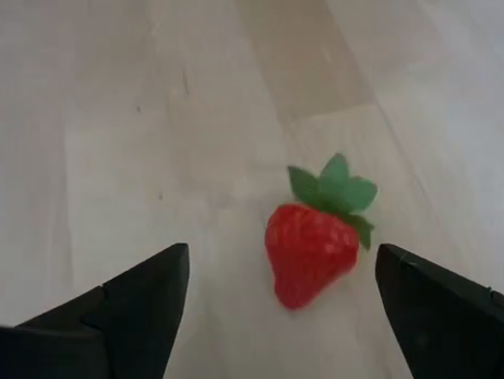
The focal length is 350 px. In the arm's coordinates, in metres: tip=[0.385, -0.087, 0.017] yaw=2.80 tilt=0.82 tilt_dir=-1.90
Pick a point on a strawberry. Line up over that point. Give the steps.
Strawberry: at (310, 251)
Spot straight below the gripper: (285, 263)
Error right in the image ≈ 0.008 m
Error up in the image ≈ 0.002 m
Image right, in the arm's axes = (cos(yaw), sin(yaw)) = (cos(2.80), sin(2.80)) = (-0.942, 0.335)
Image up, in the arm's axes = (-sin(yaw), cos(yaw)) = (-0.335, -0.942)
Move = error right · image right + error up · image up = 0.008 · (-0.942, 0.335) + 0.002 · (-0.335, -0.942) = (-0.008, 0.001) m
Target = tip + move = (0.385, -0.087) + (-0.008, 0.001) = (0.377, -0.086) m
Distance to move = √((-0.008)² + 0.001²) = 0.008 m
Lined up to begin with (within 0.02 m)? 0.008 < 0.02, so yes
